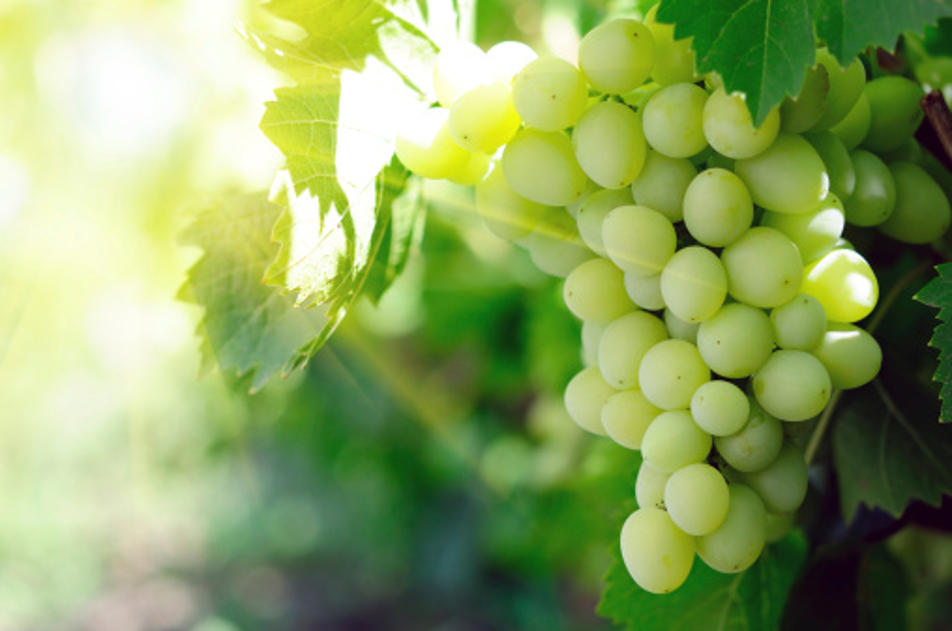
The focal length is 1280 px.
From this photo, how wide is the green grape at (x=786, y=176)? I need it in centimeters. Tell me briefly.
A grasp on the green grape at (x=786, y=176) requires a jaw opening of about 1.8 centimeters.
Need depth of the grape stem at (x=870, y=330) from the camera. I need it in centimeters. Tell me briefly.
Relative to the camera, the grape stem at (x=870, y=330) sits at a depth of 36.2 centimeters.
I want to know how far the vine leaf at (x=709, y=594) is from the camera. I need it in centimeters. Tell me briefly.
In this image, the depth of the vine leaf at (x=709, y=594) is roughly 36.2 centimeters.
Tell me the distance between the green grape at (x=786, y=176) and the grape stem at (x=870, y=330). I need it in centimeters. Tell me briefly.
The green grape at (x=786, y=176) and the grape stem at (x=870, y=330) are 8.2 centimeters apart.
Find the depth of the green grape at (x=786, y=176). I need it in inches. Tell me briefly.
The camera is separated from the green grape at (x=786, y=176) by 11.8 inches.
